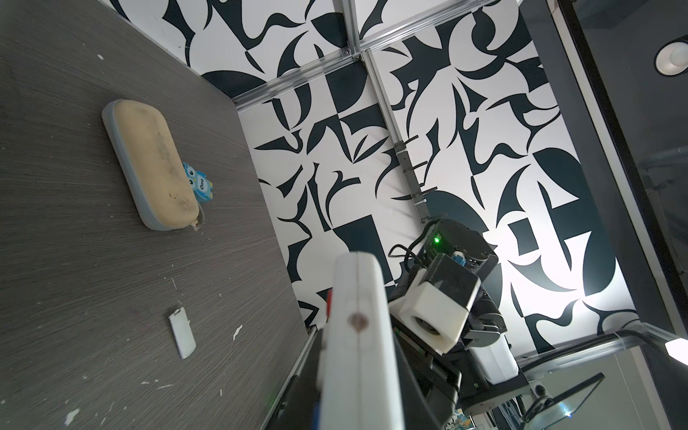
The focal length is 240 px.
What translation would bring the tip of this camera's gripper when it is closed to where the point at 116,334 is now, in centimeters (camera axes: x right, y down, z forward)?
(-25.9, 8.2, 17.1)

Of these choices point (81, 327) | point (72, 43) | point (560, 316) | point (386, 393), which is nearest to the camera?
point (386, 393)

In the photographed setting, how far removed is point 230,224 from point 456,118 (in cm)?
69.9

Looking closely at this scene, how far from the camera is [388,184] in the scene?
2.515 feet

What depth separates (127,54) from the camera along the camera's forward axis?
406 mm

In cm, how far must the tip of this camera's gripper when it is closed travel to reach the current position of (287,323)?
60.3

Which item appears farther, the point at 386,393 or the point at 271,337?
the point at 271,337

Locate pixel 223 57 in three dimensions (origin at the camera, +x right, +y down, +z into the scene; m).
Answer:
(-0.338, -0.362, 0.628)

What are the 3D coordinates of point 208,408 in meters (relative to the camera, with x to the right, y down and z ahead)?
(-0.203, 0.267, 0.338)

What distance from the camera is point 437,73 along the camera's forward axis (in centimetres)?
76.1

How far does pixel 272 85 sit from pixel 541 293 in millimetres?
1030

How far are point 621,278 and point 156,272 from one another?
1114mm

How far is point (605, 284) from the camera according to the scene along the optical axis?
69.8 cm

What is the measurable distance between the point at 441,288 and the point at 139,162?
0.39 metres

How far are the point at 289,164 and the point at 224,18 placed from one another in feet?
1.25

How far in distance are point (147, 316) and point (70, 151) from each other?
20.2 centimetres

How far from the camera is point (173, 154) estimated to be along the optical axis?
1.207 ft

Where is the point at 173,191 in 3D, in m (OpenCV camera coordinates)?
(-0.258, -0.020, 0.346)

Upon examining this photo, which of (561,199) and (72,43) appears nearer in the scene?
(72,43)

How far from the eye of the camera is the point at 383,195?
76.8 cm

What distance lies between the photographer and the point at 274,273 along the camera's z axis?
2.110 ft

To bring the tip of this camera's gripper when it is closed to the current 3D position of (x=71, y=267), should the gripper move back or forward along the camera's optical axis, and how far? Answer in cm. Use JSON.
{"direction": "forward", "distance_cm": 15.2}

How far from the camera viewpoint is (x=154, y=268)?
0.33 meters

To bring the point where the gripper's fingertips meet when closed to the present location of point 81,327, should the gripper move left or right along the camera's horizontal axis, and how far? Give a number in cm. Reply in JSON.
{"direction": "left", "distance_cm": 26.9}

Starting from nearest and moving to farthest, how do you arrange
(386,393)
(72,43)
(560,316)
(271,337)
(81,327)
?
(386,393)
(81,327)
(72,43)
(271,337)
(560,316)

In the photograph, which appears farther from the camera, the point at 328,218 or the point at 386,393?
the point at 328,218

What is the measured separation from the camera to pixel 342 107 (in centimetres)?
78.7
